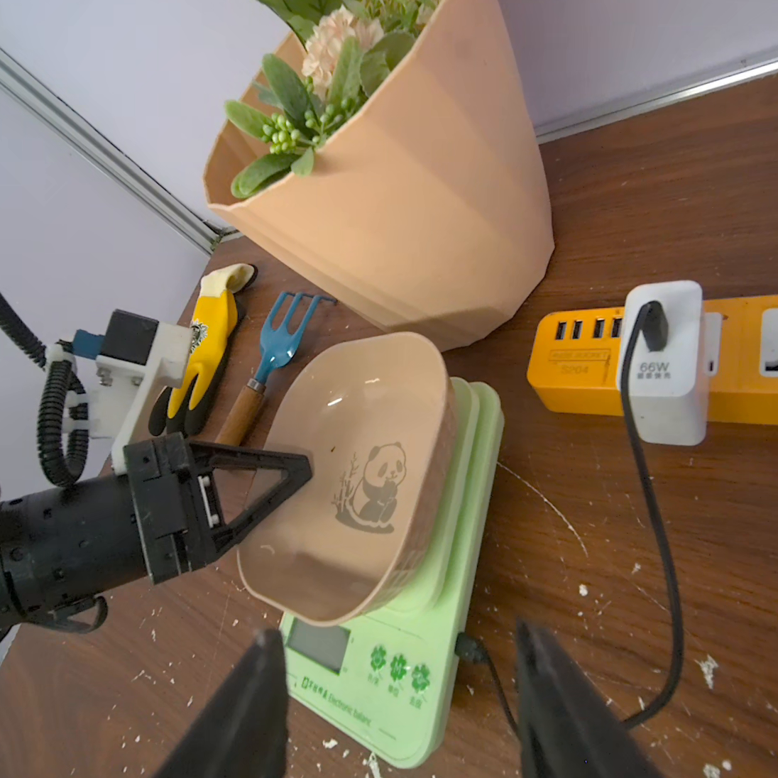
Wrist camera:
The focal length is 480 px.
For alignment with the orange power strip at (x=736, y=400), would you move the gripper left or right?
right

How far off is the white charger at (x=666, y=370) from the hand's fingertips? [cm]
15.3 cm

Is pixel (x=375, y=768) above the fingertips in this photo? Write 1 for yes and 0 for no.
0

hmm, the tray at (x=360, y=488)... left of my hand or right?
left

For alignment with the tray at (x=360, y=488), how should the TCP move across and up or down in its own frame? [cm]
1.7 cm to the left / 9.6 cm down

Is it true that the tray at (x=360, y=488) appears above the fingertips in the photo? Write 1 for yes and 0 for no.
1

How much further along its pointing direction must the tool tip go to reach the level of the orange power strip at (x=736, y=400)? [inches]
5.1 in

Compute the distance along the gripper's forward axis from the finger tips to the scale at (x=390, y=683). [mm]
86 mm

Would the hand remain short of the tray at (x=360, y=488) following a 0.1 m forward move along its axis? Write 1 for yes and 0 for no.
1

